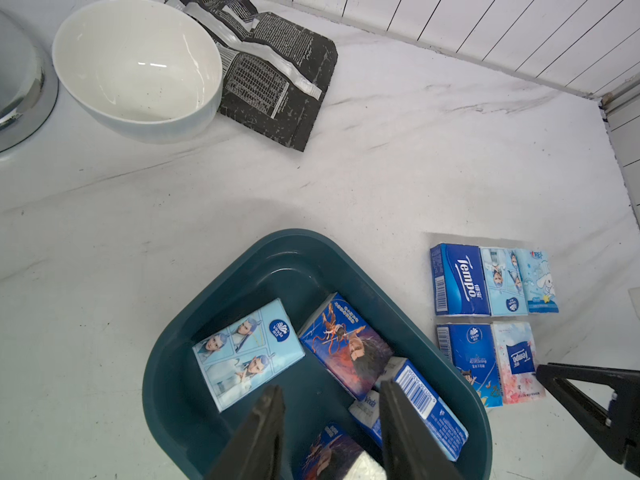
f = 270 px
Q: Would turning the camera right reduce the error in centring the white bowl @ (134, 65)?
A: No
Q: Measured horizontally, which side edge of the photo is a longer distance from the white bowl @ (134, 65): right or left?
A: Right
